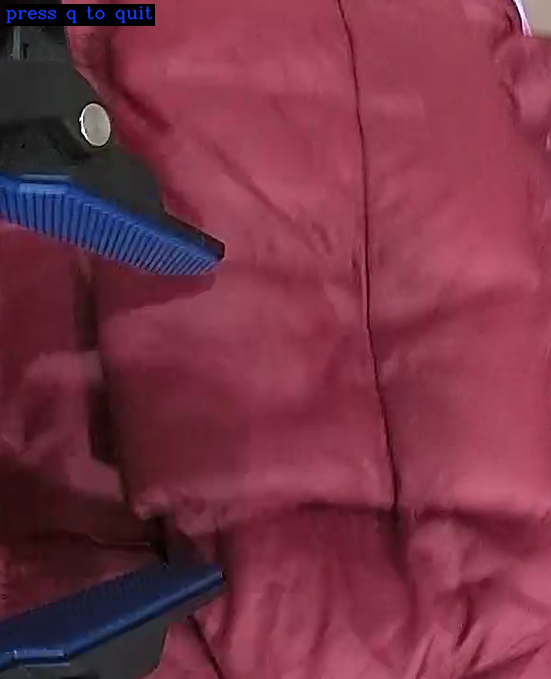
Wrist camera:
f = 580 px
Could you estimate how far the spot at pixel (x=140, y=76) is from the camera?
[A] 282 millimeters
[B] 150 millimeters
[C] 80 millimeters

[B]

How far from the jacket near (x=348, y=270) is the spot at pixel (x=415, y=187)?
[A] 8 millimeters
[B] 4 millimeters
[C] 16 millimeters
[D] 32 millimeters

[D]

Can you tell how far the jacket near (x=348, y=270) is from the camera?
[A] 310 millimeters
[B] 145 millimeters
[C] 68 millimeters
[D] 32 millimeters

[B]

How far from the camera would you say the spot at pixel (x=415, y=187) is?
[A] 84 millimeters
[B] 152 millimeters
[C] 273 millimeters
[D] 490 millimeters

[B]

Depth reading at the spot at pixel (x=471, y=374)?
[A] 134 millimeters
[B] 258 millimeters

[A]

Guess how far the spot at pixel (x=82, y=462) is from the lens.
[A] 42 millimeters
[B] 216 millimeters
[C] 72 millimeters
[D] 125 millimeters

[D]

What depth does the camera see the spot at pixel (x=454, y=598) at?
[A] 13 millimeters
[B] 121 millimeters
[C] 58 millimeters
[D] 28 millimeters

[B]

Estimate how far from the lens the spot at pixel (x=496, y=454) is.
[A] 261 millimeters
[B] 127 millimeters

[B]

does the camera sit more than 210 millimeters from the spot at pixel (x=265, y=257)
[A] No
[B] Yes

[A]

